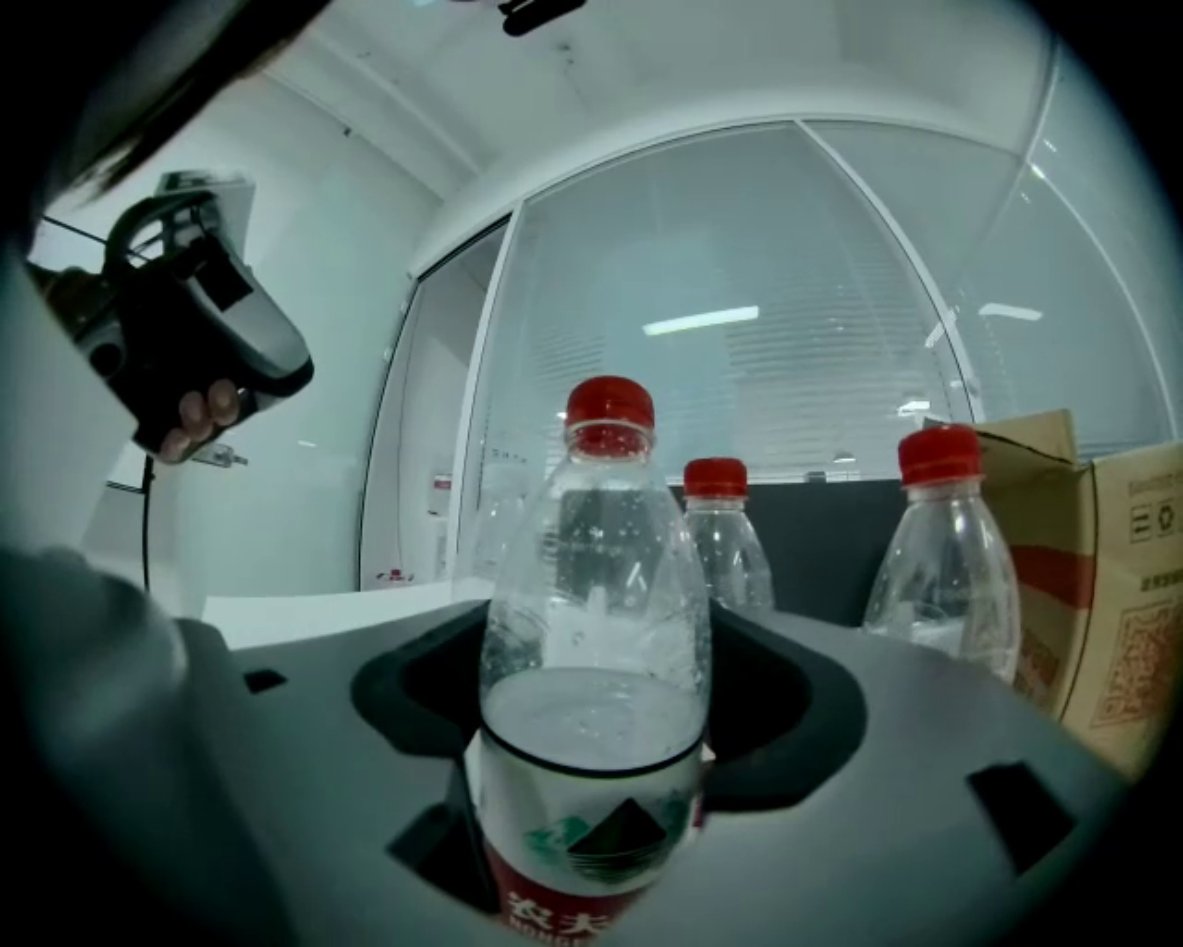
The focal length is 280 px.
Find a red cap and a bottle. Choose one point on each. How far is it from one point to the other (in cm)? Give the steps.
Red cap: at (712, 474), depth: about 12.5 cm
Bottle: at (729, 548), depth: about 12.3 cm
Gap in the image plane: about 3.7 cm
Depth gap = 12.5 - 12.3 = 0.2 cm
Straight-line distance = sqrt(gap in the image plane^2 + depth gap^2) = sqrt(3.7^2 + 0.2^2) = 3.7 cm
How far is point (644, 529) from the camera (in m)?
0.081
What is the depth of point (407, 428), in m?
1.741
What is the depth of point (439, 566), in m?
1.637
